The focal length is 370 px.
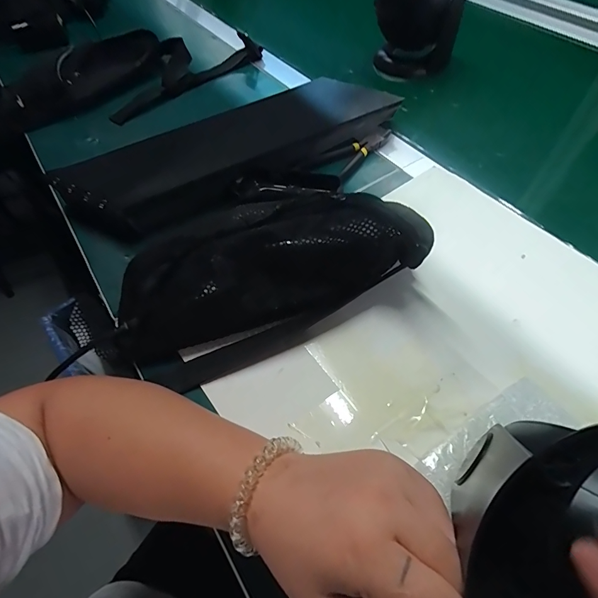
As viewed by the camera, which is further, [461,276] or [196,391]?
[461,276]

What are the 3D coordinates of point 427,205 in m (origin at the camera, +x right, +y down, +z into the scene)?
(0.136, -0.099, 0.391)

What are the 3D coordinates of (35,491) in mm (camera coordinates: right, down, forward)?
(-154, 113, 216)

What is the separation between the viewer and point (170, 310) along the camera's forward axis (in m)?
0.301

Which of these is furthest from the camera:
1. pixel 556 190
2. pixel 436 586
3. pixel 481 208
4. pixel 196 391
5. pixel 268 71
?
pixel 556 190

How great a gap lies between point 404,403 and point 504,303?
0.440 feet

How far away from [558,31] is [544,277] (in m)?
0.500

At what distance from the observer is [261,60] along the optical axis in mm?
592

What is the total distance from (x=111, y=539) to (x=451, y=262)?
47.0 cm

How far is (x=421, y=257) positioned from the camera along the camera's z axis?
308mm

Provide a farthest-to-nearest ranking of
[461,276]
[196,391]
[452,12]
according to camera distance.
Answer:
[452,12] > [461,276] > [196,391]

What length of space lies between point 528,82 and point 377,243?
0.560 meters

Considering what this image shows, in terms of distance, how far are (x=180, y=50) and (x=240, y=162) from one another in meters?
0.293

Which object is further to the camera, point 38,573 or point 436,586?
point 38,573

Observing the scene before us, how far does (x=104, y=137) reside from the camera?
1.656 feet

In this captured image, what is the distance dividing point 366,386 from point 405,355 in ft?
0.136

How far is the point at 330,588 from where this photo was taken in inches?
5.73

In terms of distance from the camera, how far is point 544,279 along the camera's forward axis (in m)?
0.337

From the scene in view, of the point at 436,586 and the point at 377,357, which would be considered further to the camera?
the point at 377,357

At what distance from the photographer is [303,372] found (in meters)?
0.299

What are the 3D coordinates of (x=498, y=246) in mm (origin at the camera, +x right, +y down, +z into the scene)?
(194, -51, 359)

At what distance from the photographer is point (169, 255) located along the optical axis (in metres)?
0.294

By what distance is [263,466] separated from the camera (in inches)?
7.71
